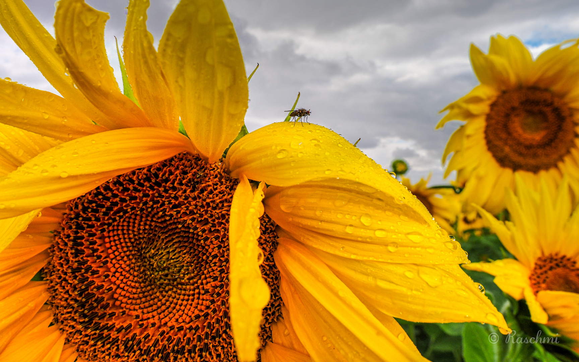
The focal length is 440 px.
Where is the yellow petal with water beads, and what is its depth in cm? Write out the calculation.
Position in the image: (246, 270)
Edge pixels: (246, 178), (246, 360)
Apparent size = 360 − 178 = 182 px
True size ≈ 4.9 cm
Distance = focal length × true size ÷ apparent size = 440 × 4.9 ÷ 182 = 11.8 cm
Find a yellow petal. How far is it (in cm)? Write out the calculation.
Position in the image: (312, 162)
Edge pixels: (234, 143), (436, 225)
Apparent size = √((436 − 234)² + (225 − 143)²) = 218 px
True size ≈ 7.1 cm
Distance = focal length × true size ÷ apparent size = 440 × 7.1 ÷ 218 = 14.3 cm
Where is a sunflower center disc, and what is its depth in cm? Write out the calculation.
Position in the image: (528, 129)
Edge pixels: (485, 128), (574, 131)
Apparent size = √((574 − 485)² + (131 − 128)²) = 89 px
True size ≈ 9.6 cm
Distance = focal length × true size ÷ apparent size = 440 × 9.6 ÷ 89 = 47.5 cm
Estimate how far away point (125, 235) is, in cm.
18.2
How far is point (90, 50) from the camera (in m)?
0.141
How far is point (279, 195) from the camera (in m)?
0.163
